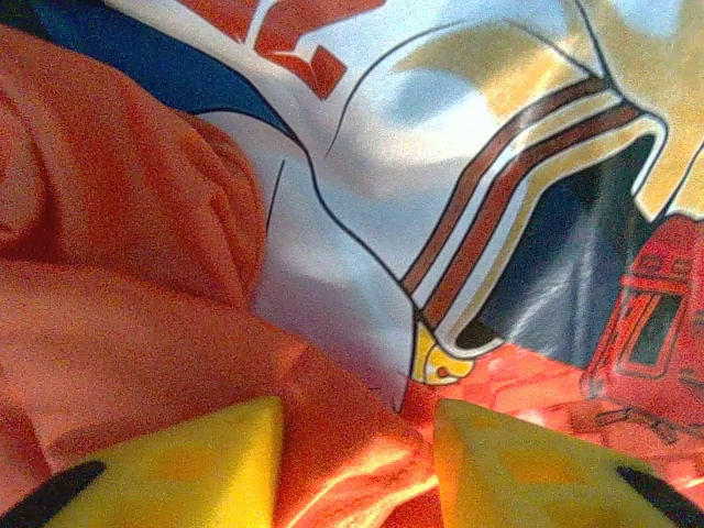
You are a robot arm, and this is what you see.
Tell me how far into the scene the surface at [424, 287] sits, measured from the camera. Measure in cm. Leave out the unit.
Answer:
10.5
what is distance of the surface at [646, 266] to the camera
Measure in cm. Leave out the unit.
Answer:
9.8
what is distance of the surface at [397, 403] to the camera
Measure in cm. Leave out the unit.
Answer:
11.4
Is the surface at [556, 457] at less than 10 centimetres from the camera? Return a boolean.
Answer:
True
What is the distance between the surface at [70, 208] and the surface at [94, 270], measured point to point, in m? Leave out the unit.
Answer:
0.012
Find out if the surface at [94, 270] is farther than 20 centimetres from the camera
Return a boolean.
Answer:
False
